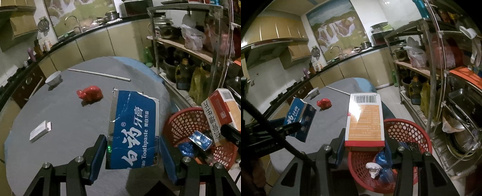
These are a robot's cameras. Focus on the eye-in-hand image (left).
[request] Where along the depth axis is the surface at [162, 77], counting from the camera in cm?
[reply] 108.4 cm
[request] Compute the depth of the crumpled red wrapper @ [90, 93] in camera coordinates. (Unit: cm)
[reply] 37.1 cm
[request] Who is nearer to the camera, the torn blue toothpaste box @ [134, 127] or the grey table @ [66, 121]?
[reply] The torn blue toothpaste box
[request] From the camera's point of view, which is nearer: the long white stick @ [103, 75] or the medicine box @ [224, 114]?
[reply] The medicine box
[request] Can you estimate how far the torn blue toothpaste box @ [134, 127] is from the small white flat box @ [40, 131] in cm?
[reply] 39.0 cm
